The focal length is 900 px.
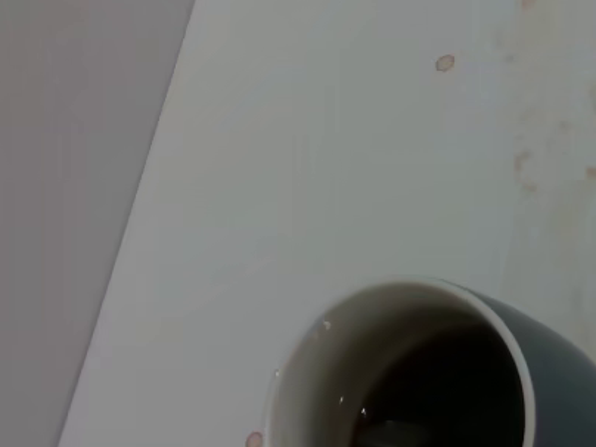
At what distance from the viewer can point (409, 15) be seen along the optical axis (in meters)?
0.414

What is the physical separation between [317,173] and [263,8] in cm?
11.8

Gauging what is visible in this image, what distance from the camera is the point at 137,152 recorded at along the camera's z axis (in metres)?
0.477

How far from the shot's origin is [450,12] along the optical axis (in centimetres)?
40.1

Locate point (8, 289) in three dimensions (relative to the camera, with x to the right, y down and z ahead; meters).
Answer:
(-0.132, 0.030, 0.408)

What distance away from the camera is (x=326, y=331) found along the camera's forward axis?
0.279 m

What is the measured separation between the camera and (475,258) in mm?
345

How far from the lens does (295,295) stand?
15.23 inches

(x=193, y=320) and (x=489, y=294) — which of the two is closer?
(x=489, y=294)

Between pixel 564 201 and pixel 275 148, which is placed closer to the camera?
pixel 564 201

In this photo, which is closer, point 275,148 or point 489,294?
point 489,294

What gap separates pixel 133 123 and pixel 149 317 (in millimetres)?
109

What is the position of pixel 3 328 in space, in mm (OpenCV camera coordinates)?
(-133, 48, 406)

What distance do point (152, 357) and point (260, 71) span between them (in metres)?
0.154

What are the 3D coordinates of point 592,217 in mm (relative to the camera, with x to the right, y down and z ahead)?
(105, -2, 326)

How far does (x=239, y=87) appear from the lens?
461 mm

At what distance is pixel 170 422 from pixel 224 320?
0.051 m

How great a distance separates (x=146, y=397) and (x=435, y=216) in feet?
0.520

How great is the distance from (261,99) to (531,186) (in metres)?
0.157

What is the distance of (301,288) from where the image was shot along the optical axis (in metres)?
0.387

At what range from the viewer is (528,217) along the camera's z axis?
33.9 cm
